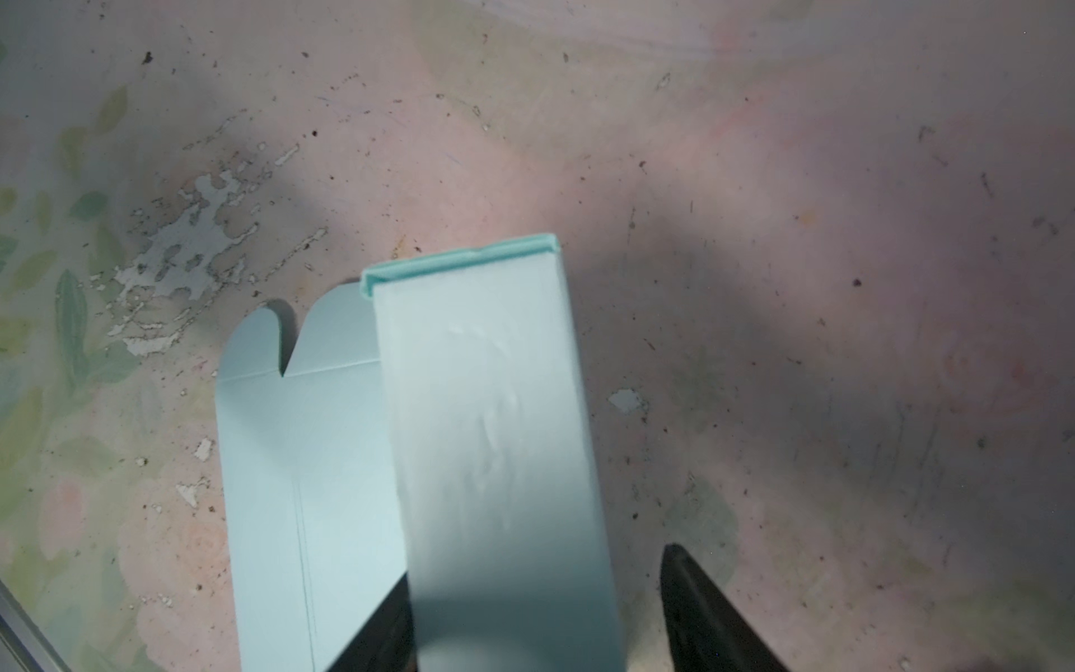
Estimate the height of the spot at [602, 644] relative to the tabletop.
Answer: 4.0 inches.
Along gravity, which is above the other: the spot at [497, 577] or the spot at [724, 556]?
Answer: The spot at [497, 577].
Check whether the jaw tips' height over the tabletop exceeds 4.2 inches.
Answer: No.
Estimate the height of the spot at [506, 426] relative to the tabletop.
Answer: 4.1 inches.
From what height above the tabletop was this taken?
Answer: 6.9 inches.
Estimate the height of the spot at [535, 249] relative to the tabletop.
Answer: 4.0 inches.
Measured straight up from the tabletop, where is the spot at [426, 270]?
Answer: 4.1 inches.
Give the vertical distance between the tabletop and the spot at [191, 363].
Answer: 0.0 inches.
